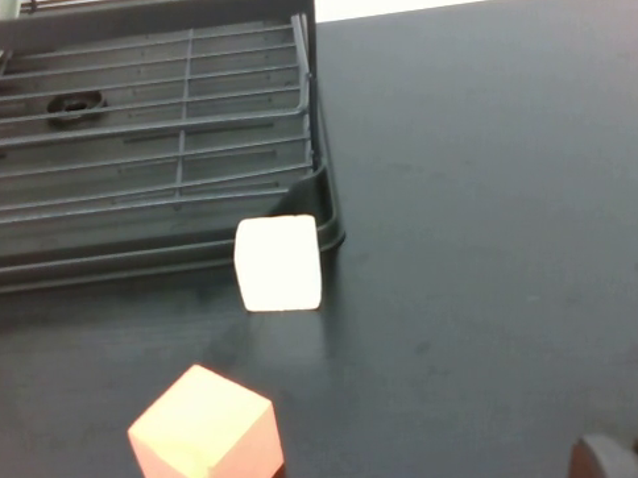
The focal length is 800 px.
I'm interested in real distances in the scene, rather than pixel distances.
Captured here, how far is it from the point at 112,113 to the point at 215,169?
0.100 metres

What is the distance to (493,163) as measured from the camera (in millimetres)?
446

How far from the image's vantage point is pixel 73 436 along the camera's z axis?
321 mm

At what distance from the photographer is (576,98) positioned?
49.4 cm

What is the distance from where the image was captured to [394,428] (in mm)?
311

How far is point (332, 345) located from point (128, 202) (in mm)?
146

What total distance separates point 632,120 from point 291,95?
202mm

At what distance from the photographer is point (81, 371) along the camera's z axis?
34.8 centimetres

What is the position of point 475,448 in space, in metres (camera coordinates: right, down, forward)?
(0.059, 0.079, 0.301)

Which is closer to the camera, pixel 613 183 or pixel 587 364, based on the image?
pixel 587 364

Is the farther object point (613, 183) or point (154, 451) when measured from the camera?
point (613, 183)

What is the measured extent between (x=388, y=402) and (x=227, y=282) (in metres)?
0.107

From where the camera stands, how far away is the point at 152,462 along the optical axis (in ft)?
0.905

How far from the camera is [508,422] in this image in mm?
309

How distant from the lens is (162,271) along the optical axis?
0.395 meters

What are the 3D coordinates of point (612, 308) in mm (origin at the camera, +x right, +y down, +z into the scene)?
(128, 31, 352)

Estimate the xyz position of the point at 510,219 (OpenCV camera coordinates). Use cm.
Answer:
(9.6, -1.0, 40.6)

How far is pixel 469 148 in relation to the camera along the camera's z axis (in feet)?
1.513

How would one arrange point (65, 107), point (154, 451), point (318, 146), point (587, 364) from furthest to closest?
point (65, 107) → point (318, 146) → point (587, 364) → point (154, 451)

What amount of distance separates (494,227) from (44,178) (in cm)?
24.5

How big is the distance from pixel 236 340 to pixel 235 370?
0.018 m

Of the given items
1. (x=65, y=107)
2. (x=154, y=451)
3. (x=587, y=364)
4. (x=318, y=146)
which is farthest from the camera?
(x=65, y=107)
